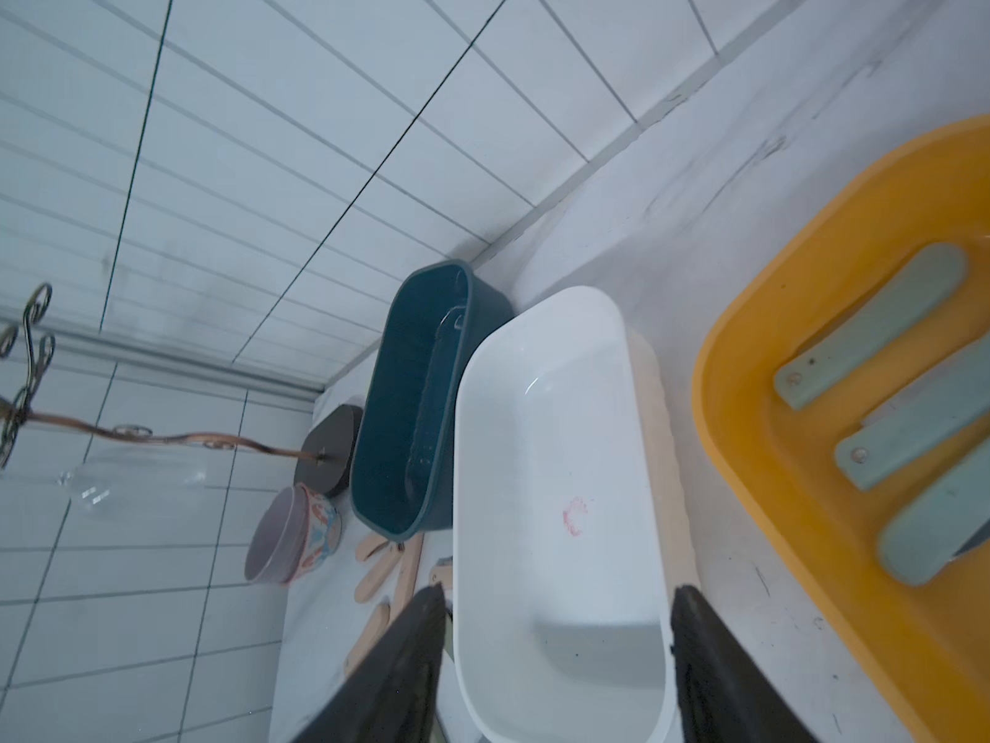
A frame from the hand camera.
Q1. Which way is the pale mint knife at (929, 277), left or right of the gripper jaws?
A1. Right

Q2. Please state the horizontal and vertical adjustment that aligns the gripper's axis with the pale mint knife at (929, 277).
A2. 17.1 centimetres to the right, then 3.9 centimetres up

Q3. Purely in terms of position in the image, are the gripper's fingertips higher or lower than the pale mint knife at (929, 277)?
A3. Lower

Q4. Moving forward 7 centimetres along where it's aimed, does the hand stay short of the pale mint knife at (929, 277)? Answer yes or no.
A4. Yes

